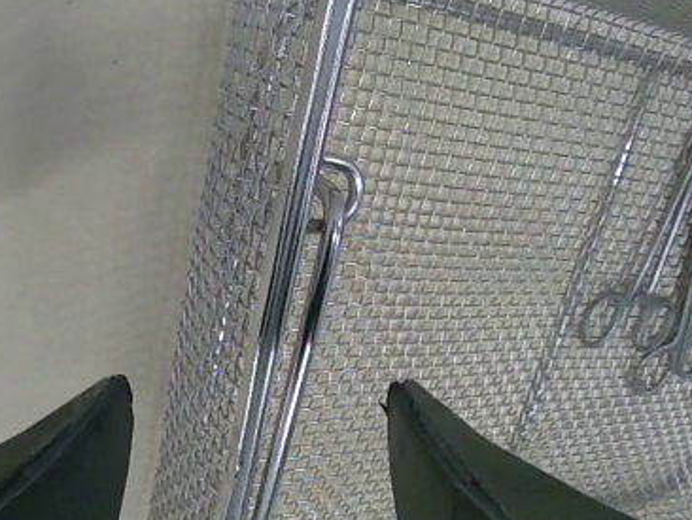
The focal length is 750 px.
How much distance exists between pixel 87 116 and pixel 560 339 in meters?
0.219

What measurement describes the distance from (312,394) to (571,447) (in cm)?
15.9

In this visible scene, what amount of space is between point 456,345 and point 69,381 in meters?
0.148

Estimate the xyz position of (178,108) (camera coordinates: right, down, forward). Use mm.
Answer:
(-46, -41, 202)

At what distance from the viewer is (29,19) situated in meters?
0.175

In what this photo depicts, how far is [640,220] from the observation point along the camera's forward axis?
32.1cm

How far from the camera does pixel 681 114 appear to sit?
0.309 metres

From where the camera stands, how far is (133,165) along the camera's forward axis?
201mm

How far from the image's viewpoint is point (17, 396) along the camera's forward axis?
207mm

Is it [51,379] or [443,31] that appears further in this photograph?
[443,31]

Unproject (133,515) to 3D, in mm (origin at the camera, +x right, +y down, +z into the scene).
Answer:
(-72, 86, 242)

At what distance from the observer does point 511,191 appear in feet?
0.910

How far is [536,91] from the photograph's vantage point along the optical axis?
10.46 inches

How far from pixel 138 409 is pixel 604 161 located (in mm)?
196

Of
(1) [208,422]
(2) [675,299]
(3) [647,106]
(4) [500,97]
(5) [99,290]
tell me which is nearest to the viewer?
(1) [208,422]

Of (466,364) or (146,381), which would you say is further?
(466,364)

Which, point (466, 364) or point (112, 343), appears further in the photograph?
point (466, 364)

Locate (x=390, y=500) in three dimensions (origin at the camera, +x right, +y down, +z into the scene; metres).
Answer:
(0.018, 0.100, 0.306)

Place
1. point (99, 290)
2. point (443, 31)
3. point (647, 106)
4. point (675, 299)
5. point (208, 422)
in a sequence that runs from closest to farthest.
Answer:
1. point (208, 422)
2. point (99, 290)
3. point (443, 31)
4. point (647, 106)
5. point (675, 299)

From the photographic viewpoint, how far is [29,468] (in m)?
0.091

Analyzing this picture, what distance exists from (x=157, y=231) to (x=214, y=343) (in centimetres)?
4.4

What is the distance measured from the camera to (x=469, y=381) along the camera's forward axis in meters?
0.303

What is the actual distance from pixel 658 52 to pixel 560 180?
0.059 m
